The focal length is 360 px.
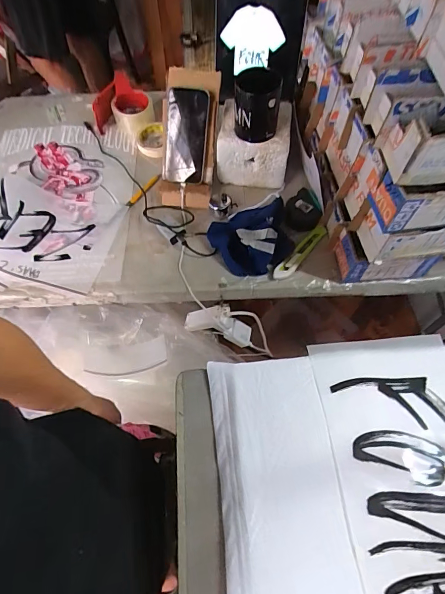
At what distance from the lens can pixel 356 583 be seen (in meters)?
0.350

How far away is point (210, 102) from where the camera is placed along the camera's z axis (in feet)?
2.289

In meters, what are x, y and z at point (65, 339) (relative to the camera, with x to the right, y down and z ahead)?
(-0.341, 0.093, 0.781)

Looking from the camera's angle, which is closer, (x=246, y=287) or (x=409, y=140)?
(x=409, y=140)

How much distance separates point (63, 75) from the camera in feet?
5.115

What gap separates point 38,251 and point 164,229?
25.1 centimetres

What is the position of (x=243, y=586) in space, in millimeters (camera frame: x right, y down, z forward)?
(20, 284, 353)

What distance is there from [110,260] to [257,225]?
0.291 m

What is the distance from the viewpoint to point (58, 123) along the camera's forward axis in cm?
90.0

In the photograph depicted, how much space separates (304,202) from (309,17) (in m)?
0.349

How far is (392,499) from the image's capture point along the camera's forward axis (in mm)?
385

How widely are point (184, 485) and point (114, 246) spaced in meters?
0.462

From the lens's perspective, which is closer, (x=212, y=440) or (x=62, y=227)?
(x=212, y=440)

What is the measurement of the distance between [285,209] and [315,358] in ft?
1.198

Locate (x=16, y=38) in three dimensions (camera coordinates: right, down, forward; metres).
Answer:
(-1.164, -1.457, 2.032)

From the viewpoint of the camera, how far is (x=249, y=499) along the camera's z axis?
0.389m

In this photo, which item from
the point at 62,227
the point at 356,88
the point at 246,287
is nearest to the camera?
the point at 356,88

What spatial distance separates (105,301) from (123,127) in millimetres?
464

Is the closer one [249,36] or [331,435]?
[331,435]

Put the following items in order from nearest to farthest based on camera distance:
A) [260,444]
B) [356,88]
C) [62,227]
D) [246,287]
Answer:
[260,444] < [356,88] < [246,287] < [62,227]

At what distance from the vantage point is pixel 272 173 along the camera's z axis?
2.471ft

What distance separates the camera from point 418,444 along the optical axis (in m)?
0.411

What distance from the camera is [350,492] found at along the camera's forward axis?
388mm
